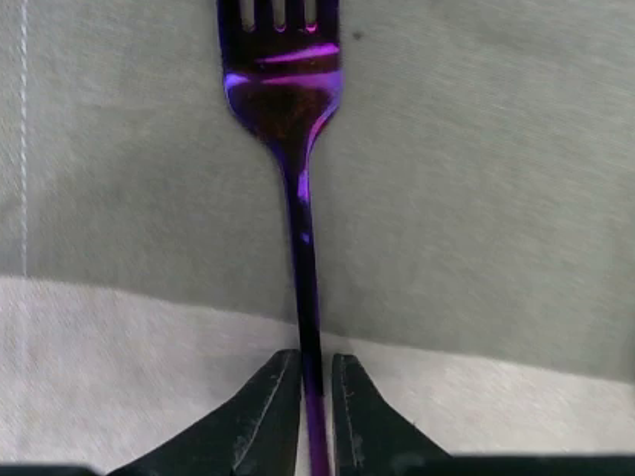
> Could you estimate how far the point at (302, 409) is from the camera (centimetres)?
Maybe 14.9 centimetres.
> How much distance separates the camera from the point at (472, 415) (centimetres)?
Estimated at 15.2 centimetres.
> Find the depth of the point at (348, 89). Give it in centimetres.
12.4 centimetres from the camera.
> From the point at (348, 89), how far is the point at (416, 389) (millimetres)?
Straight line: 75 millimetres.
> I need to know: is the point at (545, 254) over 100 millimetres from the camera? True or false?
True.
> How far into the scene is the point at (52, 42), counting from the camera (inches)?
That's 4.7 inches.
